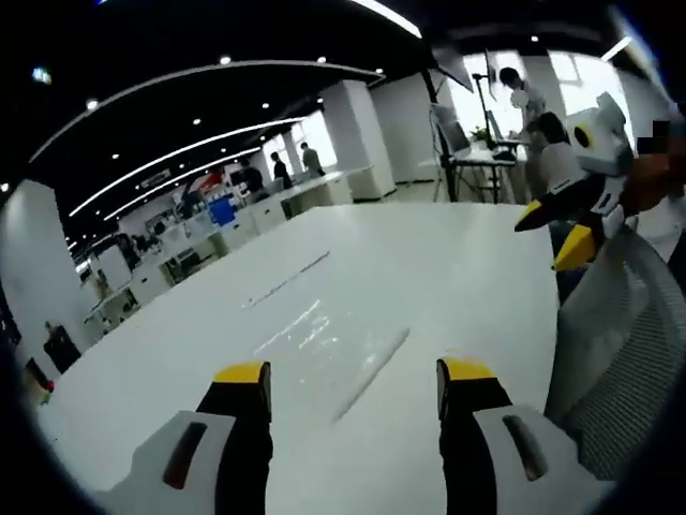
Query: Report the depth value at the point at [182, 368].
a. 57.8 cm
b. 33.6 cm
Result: b. 33.6 cm
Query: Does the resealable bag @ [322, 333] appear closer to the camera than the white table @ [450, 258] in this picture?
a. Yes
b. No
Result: a. Yes
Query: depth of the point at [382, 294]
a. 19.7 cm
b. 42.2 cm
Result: b. 42.2 cm
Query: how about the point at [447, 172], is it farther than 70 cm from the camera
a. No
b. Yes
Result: b. Yes
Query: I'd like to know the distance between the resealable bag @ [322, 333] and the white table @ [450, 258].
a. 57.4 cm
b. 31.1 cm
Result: b. 31.1 cm
